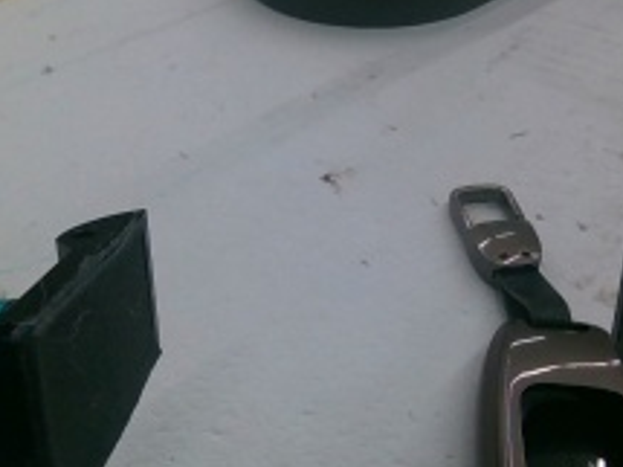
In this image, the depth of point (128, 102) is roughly 0.27 m.
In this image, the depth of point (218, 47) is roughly 0.31 m.
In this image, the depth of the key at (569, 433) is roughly 0.14 m.
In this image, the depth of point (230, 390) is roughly 0.17 m.
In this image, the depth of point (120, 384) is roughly 0.09 m.
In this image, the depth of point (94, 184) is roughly 0.23 m.
